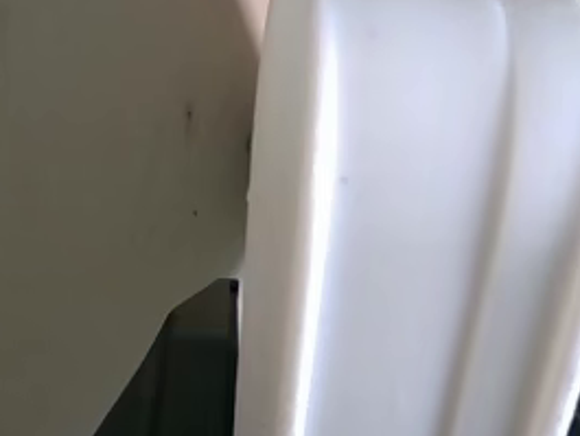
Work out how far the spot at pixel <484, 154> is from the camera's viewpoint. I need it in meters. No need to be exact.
0.06 meters
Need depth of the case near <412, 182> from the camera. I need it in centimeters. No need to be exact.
6 centimeters
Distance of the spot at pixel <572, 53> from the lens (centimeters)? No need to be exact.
6 centimeters
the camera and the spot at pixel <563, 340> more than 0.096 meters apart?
no
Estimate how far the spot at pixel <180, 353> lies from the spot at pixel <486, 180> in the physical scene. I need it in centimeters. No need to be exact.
5 centimeters
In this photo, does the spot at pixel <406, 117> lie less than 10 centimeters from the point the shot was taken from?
yes
